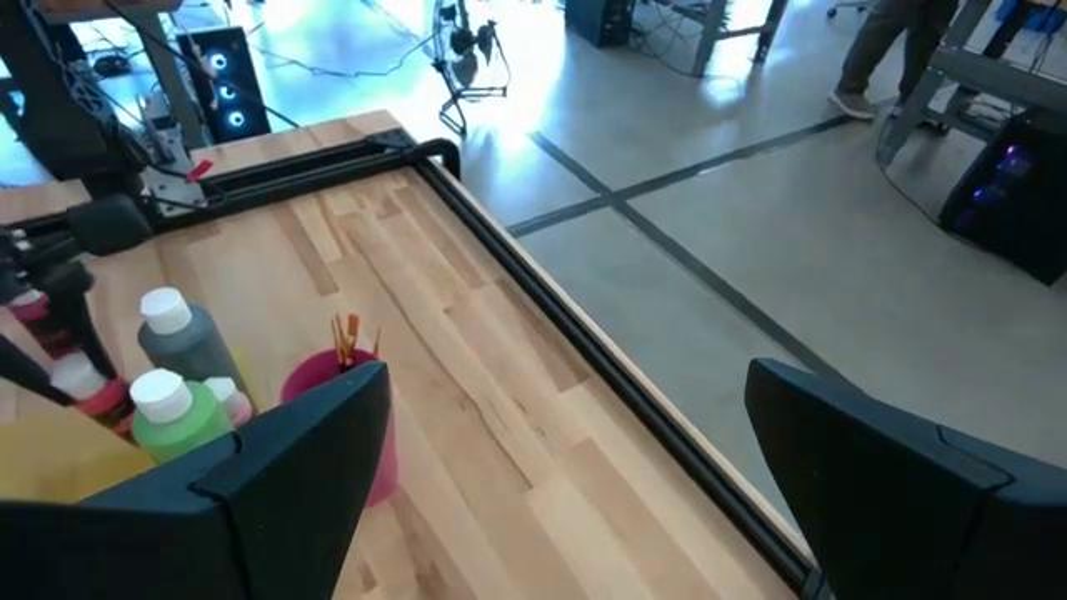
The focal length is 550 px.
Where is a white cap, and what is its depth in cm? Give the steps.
Position in the image: (160, 394)
Edge pixels: (146, 374), (177, 417)
Apparent size = √((177 - 146)² + (417 - 374)²) = 53 px
Real size ≈ 3.3 cm
Distance from the camera = focal length × real size / apparent size = 550 × 3.3 / 53 = 34.2 cm
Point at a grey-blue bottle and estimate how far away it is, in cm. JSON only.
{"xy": [179, 339], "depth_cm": 38.6}
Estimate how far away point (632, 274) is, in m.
1.96
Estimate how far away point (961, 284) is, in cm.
204.8
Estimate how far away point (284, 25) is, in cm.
323.8
